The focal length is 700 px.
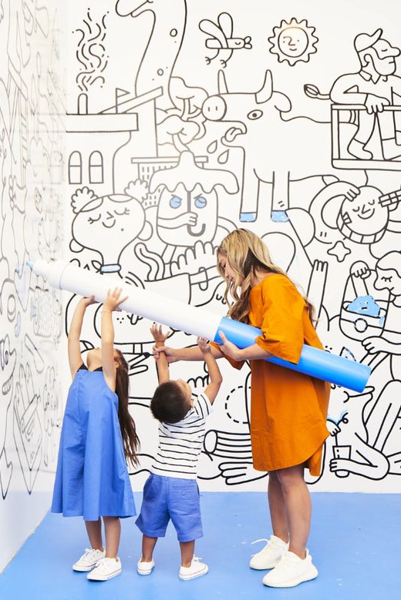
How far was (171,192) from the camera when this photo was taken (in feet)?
12.0

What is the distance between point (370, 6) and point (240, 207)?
1245 mm

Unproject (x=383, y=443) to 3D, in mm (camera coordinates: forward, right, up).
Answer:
(3658, 951, -747)

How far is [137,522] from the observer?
2465 millimetres

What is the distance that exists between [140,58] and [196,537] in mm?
2466

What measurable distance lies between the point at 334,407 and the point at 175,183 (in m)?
1.43

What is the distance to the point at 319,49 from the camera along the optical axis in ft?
12.2

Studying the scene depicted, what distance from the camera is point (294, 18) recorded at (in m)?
3.71

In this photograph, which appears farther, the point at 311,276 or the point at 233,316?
the point at 311,276

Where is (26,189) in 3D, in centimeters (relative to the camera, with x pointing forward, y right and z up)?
(275, -69, 44)

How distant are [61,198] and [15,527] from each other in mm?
1707

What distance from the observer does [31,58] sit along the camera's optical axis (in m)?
2.83

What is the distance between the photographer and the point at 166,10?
368 cm

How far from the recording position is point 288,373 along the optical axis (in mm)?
2497

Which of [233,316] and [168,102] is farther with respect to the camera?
[168,102]

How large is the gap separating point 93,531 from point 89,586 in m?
0.23

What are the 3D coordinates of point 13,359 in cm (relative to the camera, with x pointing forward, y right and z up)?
(256, -69, -22)

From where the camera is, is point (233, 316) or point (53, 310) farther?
point (53, 310)

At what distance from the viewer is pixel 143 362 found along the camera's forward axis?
11.9ft

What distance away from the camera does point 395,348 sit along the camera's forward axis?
3688 millimetres

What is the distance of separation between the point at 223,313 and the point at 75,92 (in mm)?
1383
